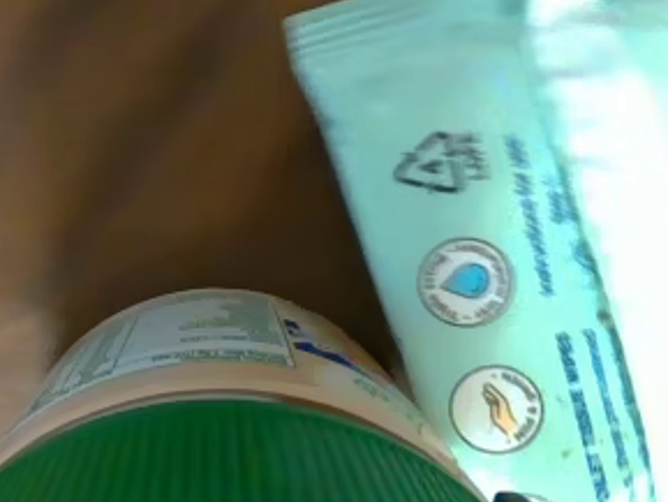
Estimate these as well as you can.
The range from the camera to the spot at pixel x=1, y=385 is 0.127 meters.
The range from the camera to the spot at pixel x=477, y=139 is 0.124 meters.
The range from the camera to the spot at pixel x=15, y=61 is 0.120 meters.
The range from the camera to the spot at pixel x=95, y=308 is 0.127 meters.
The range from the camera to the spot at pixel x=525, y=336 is 0.128 meters.
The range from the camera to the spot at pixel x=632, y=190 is 0.129 meters.
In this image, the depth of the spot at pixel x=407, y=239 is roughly 0.126 meters.
